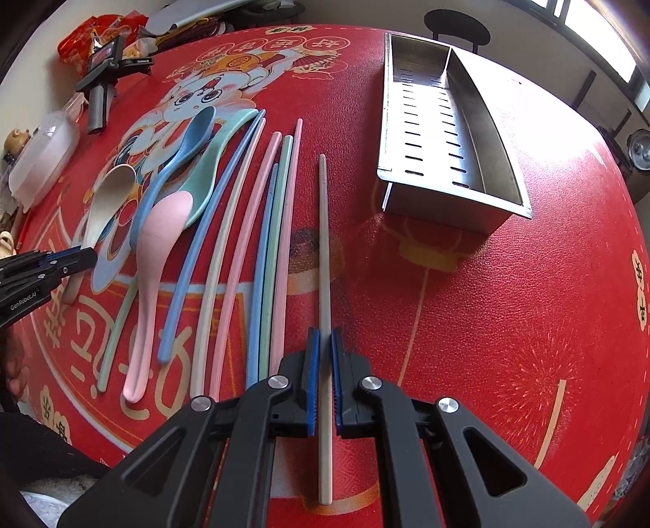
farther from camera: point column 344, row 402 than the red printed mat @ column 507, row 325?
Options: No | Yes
No

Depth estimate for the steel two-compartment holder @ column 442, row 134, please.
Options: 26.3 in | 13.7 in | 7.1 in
7.1 in

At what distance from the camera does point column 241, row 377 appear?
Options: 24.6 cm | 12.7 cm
12.7 cm

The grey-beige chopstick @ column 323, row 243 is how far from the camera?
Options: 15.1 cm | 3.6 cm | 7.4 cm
15.1 cm

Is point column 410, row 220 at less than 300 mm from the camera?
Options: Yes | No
Yes

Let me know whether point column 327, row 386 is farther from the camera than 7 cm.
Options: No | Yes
Yes

